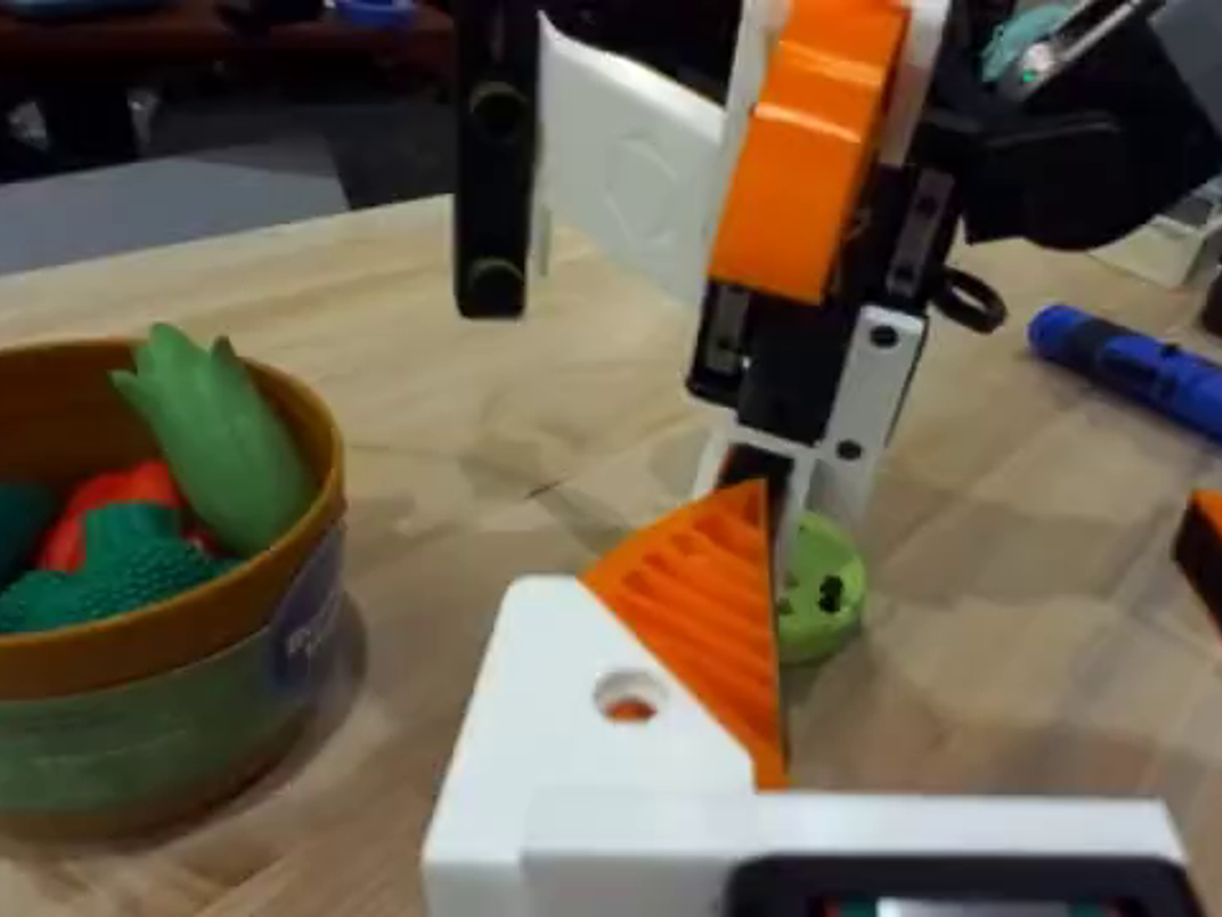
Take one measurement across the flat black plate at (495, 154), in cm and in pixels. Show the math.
Physical size ≈ 2.1 cm
Edge pixels: (456, 160), (538, 160)
Size in pixels = 538 - 456 = 82 px
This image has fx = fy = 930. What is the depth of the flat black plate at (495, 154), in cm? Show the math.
Distance = focal length · physical size / size in pixels = 930 · 2.1 / 82 = 23.8 cm
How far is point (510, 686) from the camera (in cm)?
8.7
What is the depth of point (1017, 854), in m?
0.070
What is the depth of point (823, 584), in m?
0.378
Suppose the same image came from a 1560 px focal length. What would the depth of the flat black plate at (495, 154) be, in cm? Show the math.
Distance = focal length · physical size / size in pixels = 1560 · 2.1 / 82 = 40.0 cm
